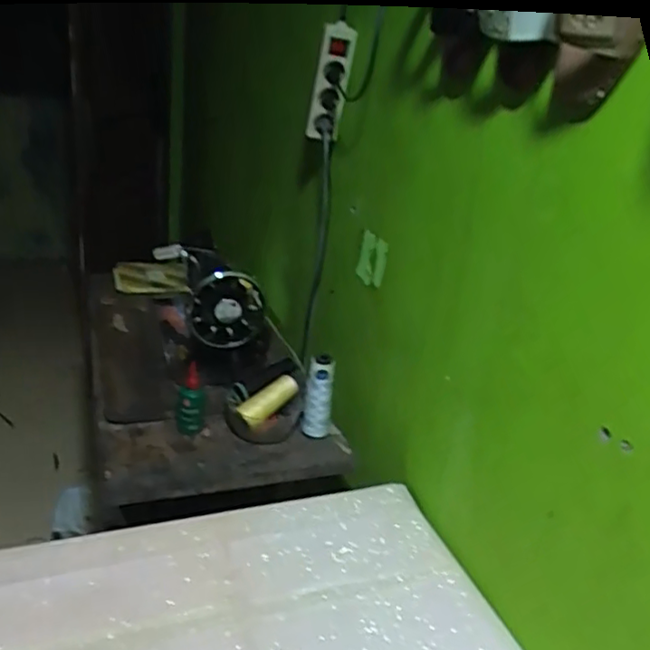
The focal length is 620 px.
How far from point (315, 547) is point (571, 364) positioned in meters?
0.39

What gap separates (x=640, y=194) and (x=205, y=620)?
605mm

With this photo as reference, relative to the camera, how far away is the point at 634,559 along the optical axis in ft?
1.81

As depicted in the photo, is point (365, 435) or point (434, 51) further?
point (365, 435)

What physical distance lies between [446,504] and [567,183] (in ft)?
1.59

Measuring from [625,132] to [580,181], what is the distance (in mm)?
63

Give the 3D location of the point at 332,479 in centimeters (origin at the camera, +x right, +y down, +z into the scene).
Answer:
(1.2, 23.8, 95.3)

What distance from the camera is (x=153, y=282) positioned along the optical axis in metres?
1.47

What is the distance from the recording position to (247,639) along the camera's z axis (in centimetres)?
66.1

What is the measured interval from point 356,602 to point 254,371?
19.35 inches

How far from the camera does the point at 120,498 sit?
838mm

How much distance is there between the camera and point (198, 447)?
95.0cm

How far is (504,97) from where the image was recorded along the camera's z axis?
0.63m

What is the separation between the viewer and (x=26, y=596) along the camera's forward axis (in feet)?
2.21

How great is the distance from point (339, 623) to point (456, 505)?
0.790ft

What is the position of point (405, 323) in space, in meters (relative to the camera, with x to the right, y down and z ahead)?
(0.121, -0.002, 0.936)

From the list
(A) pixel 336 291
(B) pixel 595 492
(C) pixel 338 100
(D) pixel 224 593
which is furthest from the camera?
(A) pixel 336 291

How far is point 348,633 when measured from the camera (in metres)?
0.68

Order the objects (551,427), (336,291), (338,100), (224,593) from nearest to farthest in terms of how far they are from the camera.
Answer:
(551,427) → (224,593) → (338,100) → (336,291)

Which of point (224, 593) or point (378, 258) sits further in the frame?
point (378, 258)

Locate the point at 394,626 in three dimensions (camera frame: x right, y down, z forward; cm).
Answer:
(7.8, 33.7, 69.3)

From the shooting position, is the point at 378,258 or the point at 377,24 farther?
the point at 378,258

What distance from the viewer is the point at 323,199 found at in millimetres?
1068
